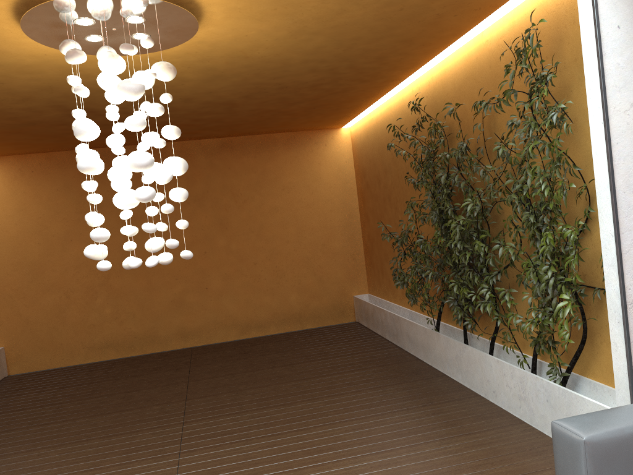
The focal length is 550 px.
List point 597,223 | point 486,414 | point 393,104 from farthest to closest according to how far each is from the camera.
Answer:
point 393,104, point 486,414, point 597,223

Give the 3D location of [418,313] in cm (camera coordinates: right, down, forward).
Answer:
(121, 90, 649)

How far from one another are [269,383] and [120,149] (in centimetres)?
322

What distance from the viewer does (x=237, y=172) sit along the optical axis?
26.7 ft

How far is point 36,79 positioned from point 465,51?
3.52 meters

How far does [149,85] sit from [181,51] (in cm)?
62

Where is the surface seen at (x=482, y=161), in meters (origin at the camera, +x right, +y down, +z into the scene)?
(1.41, -0.64, 4.65)

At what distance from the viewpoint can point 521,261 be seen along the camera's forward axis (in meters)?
4.25

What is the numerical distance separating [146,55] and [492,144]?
9.13ft

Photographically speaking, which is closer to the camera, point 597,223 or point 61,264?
point 597,223

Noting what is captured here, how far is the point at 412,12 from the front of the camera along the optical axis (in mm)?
3803

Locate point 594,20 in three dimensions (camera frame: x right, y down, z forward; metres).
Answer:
(1.44, -1.13, 2.84)

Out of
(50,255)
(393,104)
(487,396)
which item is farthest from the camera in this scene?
(50,255)

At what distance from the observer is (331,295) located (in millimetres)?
8450

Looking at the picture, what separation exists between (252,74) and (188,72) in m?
0.58

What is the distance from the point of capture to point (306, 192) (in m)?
8.35

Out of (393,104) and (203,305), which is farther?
(203,305)

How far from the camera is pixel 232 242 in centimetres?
814

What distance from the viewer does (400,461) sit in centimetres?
361

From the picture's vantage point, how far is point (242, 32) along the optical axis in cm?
380

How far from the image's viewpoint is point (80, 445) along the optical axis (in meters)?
4.57

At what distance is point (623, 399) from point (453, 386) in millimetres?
2058

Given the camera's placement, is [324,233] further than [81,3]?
Yes
